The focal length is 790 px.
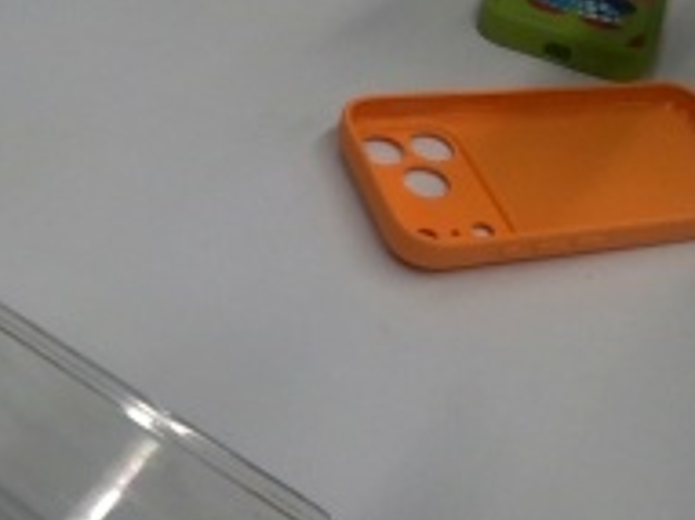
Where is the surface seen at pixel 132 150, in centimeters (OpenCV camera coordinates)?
(-7.2, -3.6, 26.2)

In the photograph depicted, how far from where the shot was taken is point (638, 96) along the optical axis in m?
0.322

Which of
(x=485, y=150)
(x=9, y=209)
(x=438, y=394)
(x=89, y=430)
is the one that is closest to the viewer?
(x=89, y=430)

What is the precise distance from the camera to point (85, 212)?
0.784ft

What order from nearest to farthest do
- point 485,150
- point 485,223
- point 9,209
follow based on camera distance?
point 9,209 < point 485,223 < point 485,150

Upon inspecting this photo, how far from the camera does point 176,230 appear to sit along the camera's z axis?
239mm

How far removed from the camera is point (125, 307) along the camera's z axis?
8.51 inches

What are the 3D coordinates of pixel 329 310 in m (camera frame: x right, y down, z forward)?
(-0.006, 0.015, 0.227)

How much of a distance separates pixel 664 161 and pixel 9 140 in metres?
0.232

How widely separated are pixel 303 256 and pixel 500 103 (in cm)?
11.0

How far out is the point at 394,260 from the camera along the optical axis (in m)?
0.246

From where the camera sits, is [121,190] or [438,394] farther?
[121,190]

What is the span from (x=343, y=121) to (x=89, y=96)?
0.091 m

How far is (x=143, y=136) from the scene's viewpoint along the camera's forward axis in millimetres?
268

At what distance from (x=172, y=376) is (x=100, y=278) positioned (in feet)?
0.132

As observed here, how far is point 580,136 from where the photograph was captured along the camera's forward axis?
0.303 metres

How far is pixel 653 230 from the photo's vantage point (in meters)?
0.266

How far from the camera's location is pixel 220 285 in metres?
0.227

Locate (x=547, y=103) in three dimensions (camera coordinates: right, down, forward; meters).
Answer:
(0.075, -0.059, 0.309)

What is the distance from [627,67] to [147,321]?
229mm

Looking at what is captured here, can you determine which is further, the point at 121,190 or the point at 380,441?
the point at 121,190

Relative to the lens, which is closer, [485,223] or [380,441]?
[380,441]

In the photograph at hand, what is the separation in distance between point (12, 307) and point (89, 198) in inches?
1.87
